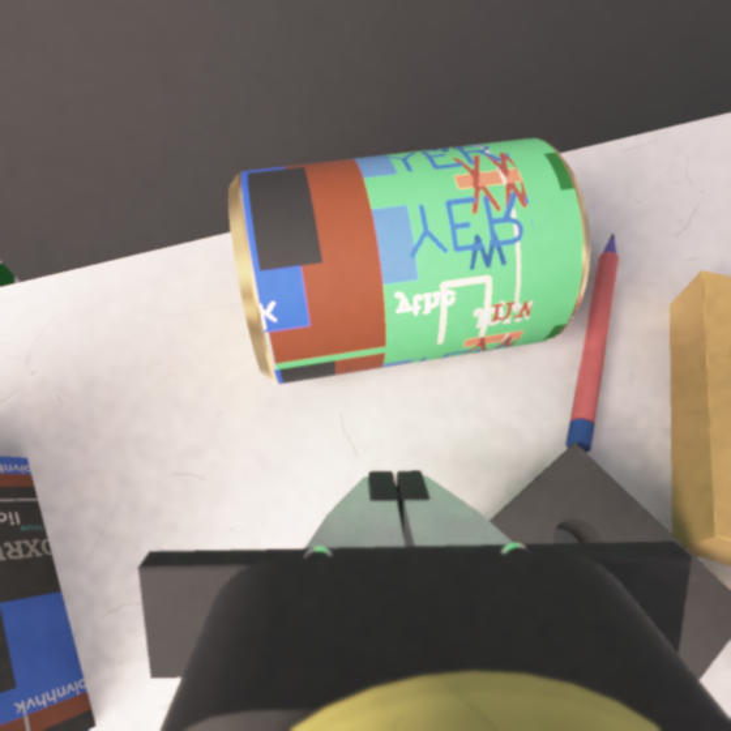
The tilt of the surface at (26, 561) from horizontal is 62°.
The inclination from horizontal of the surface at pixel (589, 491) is 0°.
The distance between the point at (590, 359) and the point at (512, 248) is 74 mm.
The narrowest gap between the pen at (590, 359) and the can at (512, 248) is 21 mm.
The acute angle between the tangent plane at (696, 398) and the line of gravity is 0°.
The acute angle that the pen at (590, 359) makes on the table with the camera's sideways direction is 70°.
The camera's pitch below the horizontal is 61°.
